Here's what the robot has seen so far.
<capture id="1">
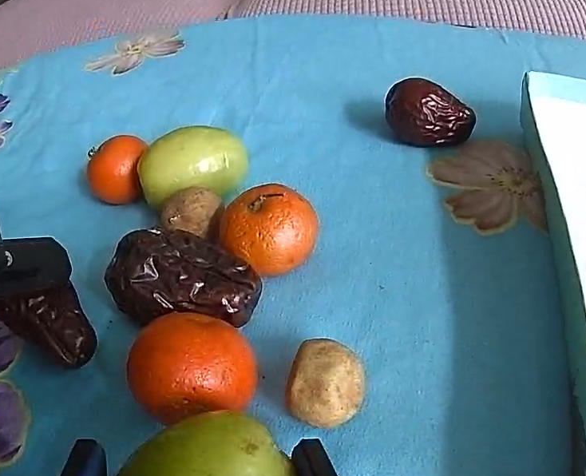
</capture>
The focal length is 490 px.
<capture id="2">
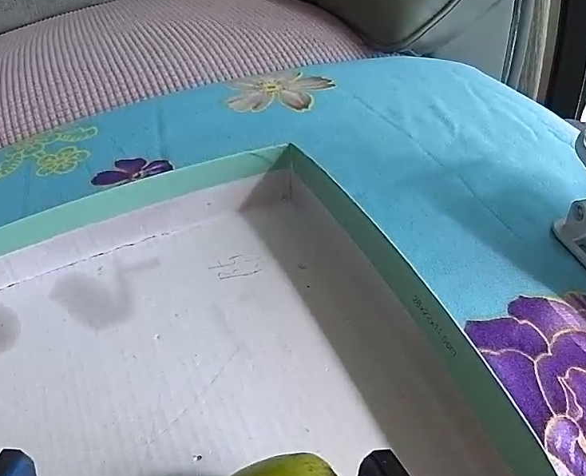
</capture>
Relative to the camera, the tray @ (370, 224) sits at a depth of 19.0 cm.
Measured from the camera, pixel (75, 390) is 16.2 cm away.
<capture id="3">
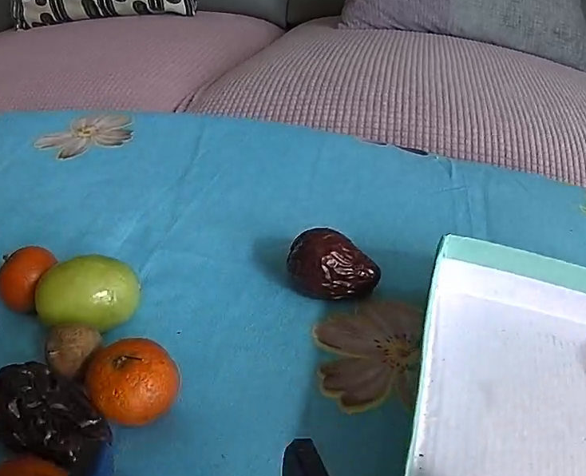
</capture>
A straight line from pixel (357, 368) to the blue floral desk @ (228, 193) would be 15.0 cm long.
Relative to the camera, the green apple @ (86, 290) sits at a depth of 20.4 cm.
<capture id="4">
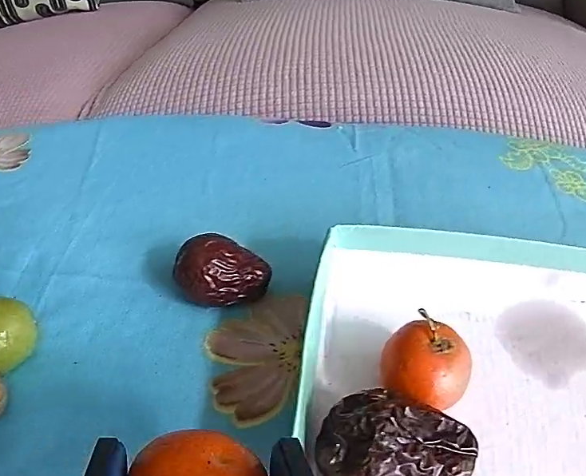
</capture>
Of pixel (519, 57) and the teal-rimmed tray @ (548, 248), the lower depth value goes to the teal-rimmed tray @ (548, 248).
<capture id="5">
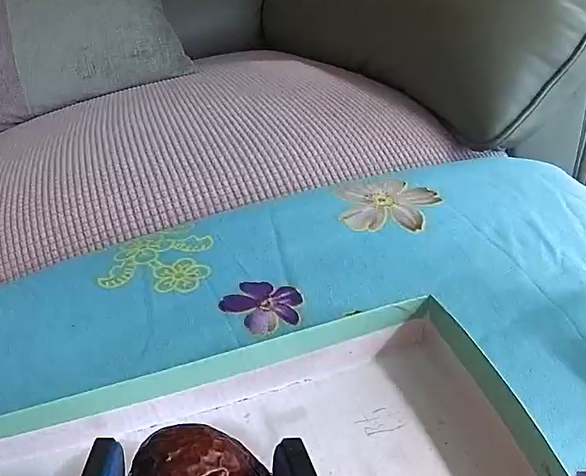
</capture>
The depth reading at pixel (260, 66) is 67.4 cm.
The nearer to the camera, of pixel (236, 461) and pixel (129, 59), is pixel (236, 461).
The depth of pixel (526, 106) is 46.3 cm.
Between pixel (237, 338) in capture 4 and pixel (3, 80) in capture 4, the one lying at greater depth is pixel (3, 80) in capture 4.
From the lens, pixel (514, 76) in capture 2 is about 58.1 cm away.
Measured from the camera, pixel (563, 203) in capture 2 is 25.6 cm away.
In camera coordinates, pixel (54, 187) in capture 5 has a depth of 43.2 cm.
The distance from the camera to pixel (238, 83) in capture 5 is 61.1 cm.
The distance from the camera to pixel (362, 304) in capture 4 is 22.2 cm.
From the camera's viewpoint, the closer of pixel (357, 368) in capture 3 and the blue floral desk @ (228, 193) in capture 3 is pixel (357, 368) in capture 3.
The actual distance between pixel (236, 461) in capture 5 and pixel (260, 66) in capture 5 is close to 63.7 cm.
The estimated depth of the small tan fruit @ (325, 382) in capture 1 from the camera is 13.0 cm.
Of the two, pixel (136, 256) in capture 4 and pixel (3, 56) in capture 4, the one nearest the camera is pixel (136, 256) in capture 4.
